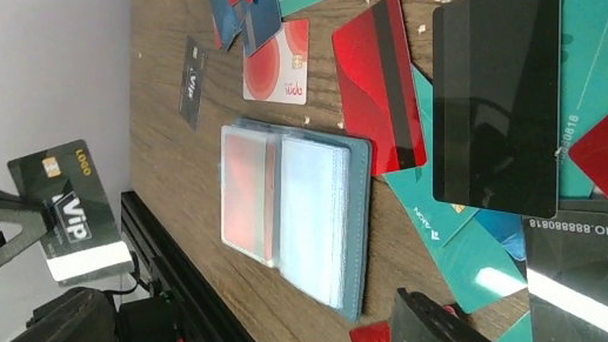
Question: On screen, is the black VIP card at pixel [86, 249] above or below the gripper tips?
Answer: above

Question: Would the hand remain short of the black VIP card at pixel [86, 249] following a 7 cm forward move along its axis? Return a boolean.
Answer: true

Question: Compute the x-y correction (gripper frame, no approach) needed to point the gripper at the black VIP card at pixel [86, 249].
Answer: 9.9 cm to the left and 9.9 cm down

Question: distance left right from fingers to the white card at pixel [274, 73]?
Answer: 1.6 cm to the right

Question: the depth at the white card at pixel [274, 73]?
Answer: approximately 32.6 cm

